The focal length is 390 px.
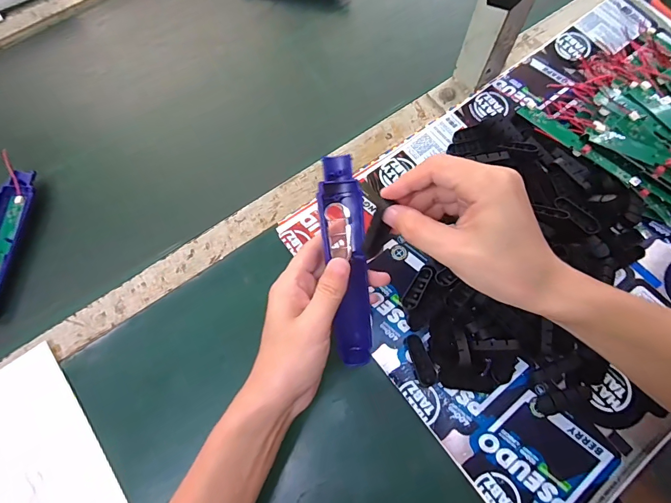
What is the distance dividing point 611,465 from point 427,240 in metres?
0.268

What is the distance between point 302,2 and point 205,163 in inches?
11.19

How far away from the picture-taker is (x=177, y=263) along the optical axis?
41.9cm

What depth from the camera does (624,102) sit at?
39.6 centimetres

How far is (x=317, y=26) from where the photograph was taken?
55.0 cm

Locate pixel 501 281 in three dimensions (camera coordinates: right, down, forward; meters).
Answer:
(0.108, 0.020, 0.247)

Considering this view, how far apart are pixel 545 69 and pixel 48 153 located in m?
0.607

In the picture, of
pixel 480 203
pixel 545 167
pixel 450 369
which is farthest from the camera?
pixel 545 167

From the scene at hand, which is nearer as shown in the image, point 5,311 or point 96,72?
point 5,311

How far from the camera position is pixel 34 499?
349mm

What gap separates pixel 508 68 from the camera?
18.58 inches

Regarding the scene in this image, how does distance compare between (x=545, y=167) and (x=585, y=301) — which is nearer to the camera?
(x=585, y=301)

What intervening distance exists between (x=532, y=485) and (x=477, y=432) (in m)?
0.058

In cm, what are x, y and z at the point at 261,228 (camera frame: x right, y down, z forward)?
(-8.1, -2.6, 42.9)

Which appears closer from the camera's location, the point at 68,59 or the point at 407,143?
the point at 407,143

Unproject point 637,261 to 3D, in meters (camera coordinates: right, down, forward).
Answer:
(0.309, 0.011, 0.385)

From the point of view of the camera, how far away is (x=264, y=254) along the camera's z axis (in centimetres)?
42.3

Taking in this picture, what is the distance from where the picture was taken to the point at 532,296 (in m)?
0.244

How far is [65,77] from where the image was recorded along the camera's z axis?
51.1 cm

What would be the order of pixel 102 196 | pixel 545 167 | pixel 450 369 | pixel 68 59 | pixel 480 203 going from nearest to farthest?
pixel 480 203, pixel 450 369, pixel 545 167, pixel 102 196, pixel 68 59

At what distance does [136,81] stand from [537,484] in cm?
61.5

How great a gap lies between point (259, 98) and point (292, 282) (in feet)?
1.035

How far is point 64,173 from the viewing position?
0.457 metres
